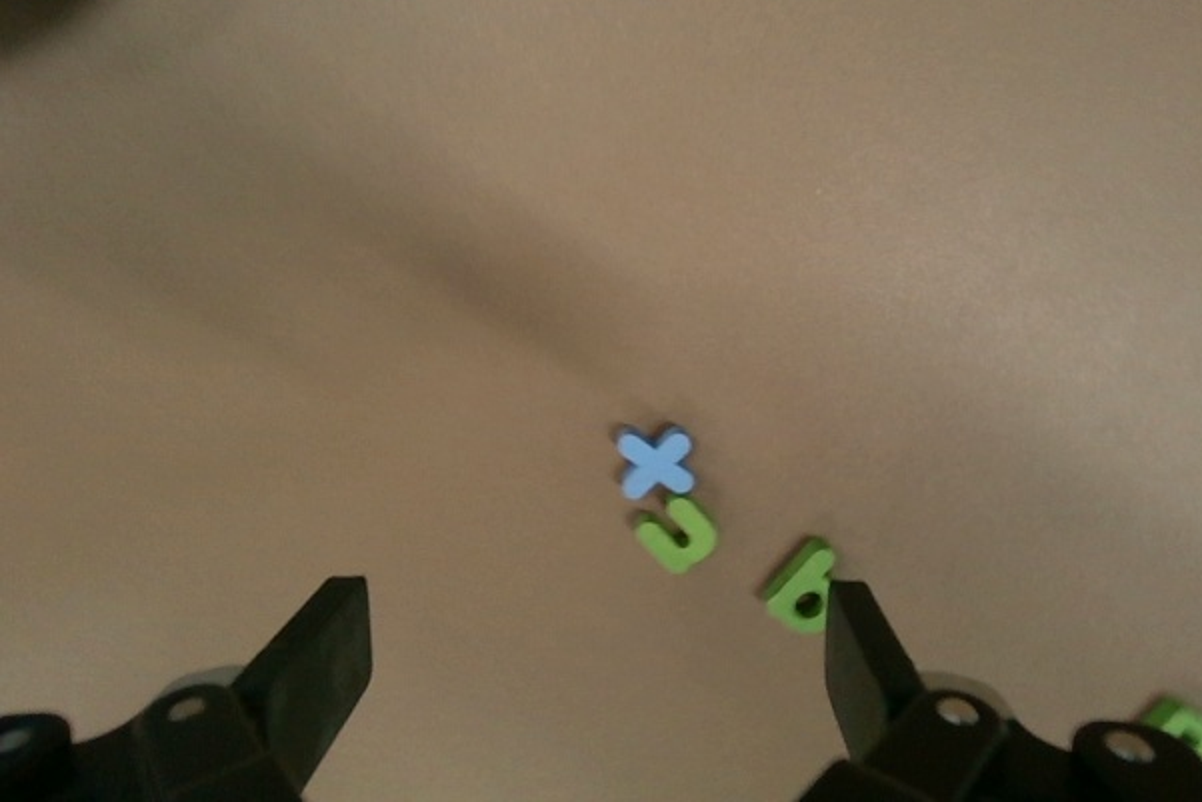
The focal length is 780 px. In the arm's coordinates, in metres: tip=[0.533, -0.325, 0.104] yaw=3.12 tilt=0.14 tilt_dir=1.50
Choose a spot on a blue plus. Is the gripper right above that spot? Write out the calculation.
Blue plus: at (655, 461)
Spot straight below the gripper: (617, 444)
Error right in the picture ≈ 0.012 m
Error up in the picture ≈ -0.006 m
Picture right, in the arm's axes = (cos(yaw), sin(yaw)) = (cos(3.12), sin(3.12)) = (-1.000, 0.022)
Picture up, in the arm's axes = (-sin(yaw), cos(yaw)) = (-0.022, -1.000)
Move = error right * picture right + error up * picture up = 0.012 * (-1.000, 0.022) + (-0.006) * (-0.022, -1.000) = (-0.012, 0.006) m
Target = tip + move = (0.533, -0.325) + (-0.012, 0.006) = (0.521, -0.319) m
Length of the move = sqrt((-0.012)^2 + 0.006^2) = 0.013 m
Lined up (within 0.02 m)? 0.013 < 0.02, so yes
